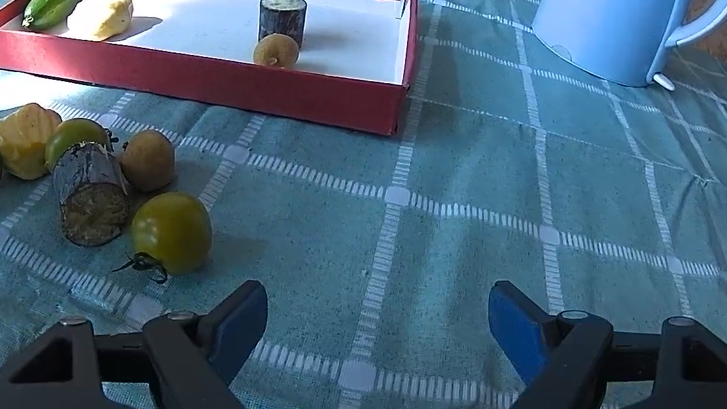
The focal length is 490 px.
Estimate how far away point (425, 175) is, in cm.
27.9
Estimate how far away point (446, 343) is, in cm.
19.8
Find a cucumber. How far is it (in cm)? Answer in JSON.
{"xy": [57, 0], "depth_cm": 31.5}
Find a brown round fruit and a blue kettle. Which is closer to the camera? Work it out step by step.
Brown round fruit: at (276, 48), depth ≈ 30.8 cm
Blue kettle: at (614, 4), depth ≈ 41.6 cm
Depths: 30.8 < 41.6
Closer to the camera: brown round fruit
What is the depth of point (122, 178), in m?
0.202
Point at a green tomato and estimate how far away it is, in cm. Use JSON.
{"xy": [171, 228], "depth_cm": 18.2}
